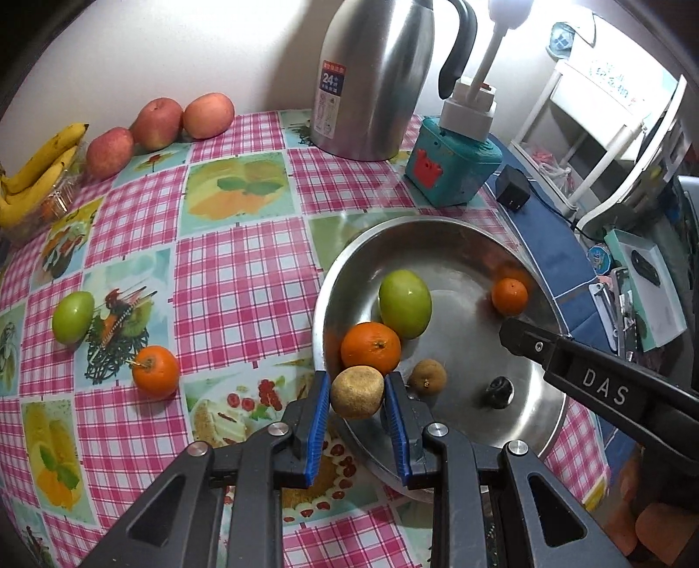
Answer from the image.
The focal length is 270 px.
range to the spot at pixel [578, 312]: 0.269 m
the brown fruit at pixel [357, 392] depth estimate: 0.111 m
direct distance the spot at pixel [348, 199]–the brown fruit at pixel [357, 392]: 0.208 m
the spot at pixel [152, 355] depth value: 0.136 m
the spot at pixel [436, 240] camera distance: 0.233 m
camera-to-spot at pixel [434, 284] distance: 0.234 m
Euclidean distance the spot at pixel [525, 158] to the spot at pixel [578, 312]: 0.400 m
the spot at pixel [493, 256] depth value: 0.237 m
